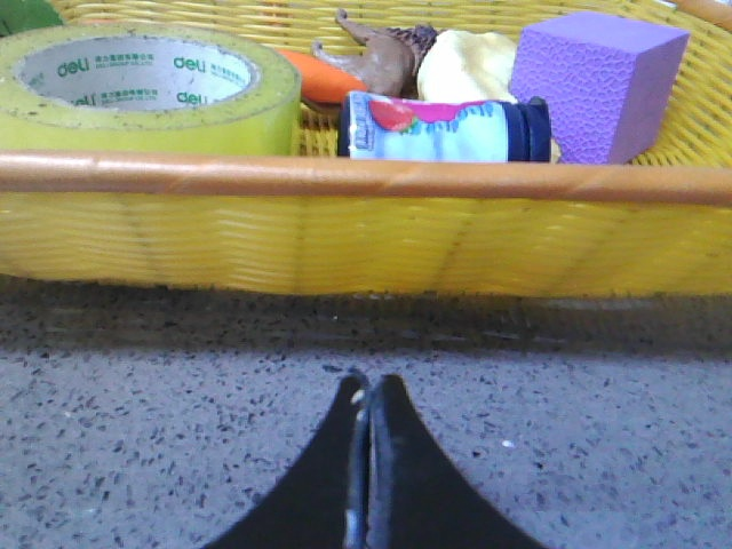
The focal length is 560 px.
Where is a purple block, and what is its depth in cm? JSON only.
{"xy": [603, 69], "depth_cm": 25.3}
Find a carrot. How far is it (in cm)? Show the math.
Pixel: (326, 85)
Edges: (308, 98), (324, 63)
Apparent size = √((324 - 308)² + (98 - 63)²) = 38 px
Physical size ≈ 1.9 cm
Depth = focal length · physical size / apparent size = 560 · 1.9 / 38 = 28.0 cm
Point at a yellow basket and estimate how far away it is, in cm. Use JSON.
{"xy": [313, 222], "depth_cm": 15.1}
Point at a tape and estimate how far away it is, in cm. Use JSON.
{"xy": [105, 86], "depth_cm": 23.6}
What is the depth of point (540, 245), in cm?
16.1
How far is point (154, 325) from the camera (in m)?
0.191
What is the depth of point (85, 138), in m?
0.160
